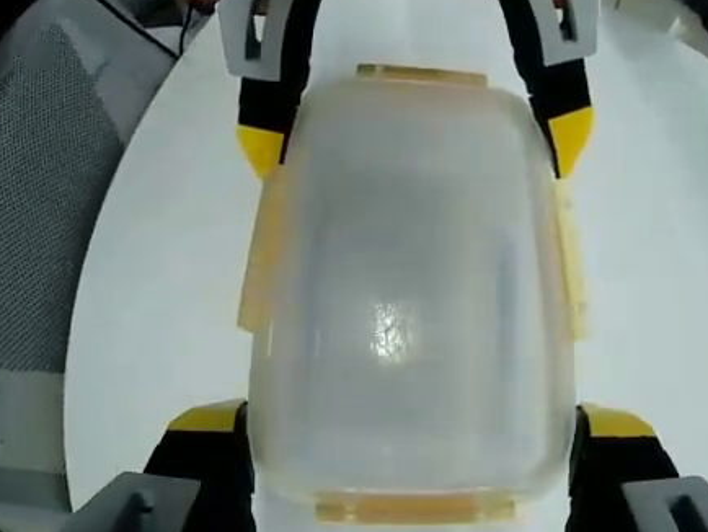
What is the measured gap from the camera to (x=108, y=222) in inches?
8.57

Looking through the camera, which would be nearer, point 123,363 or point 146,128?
point 123,363

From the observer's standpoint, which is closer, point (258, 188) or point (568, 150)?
point (568, 150)

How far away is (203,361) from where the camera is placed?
0.18 meters

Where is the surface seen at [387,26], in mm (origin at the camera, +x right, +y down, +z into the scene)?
(23, -219, 262)

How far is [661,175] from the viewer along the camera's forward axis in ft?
0.64

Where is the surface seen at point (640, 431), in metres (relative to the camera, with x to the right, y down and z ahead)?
(0.100, 0.062, 0.082)

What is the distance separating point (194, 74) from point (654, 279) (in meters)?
0.41

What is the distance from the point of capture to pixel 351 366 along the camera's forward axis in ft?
0.53

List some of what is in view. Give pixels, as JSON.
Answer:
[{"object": "container", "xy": [408, 317]}]

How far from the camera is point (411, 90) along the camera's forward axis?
7.39 inches

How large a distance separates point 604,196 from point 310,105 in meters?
0.21

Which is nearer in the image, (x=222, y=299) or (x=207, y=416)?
(x=207, y=416)

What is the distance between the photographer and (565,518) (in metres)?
0.13

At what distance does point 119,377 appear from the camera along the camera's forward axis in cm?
18.0

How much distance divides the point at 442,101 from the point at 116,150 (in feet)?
0.93

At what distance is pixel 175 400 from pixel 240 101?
0.16 meters

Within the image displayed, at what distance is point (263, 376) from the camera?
0.16 m
